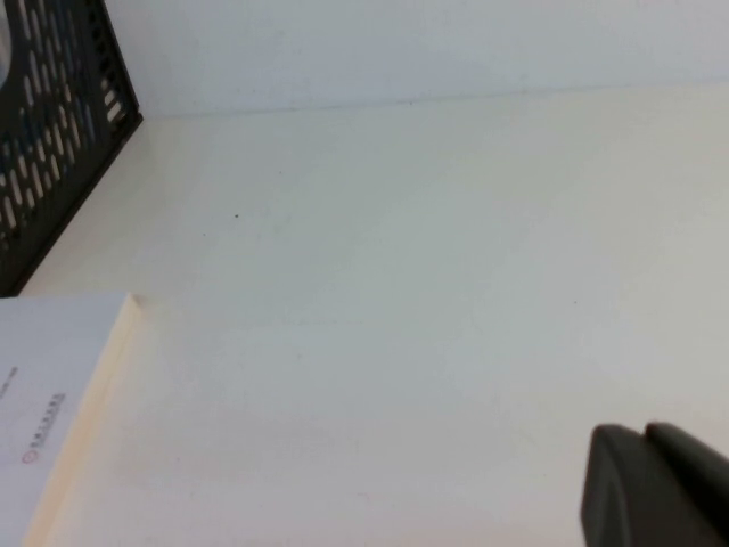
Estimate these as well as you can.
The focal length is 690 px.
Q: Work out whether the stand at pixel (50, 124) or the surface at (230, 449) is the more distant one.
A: the stand at pixel (50, 124)
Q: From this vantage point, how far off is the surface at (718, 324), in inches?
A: 13.9 in
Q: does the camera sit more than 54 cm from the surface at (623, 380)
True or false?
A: false
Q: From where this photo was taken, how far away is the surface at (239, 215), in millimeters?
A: 475 mm
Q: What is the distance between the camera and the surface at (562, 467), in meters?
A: 0.297 m
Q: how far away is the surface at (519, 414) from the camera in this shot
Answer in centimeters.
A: 32.1 cm
